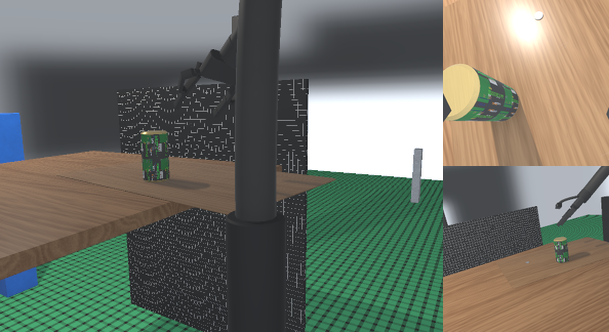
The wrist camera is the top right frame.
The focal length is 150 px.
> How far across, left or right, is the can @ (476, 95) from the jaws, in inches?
2.5 inches left
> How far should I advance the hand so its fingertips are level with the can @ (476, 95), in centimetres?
5.3 centimetres
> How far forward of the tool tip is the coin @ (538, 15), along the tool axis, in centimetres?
26.7 centimetres
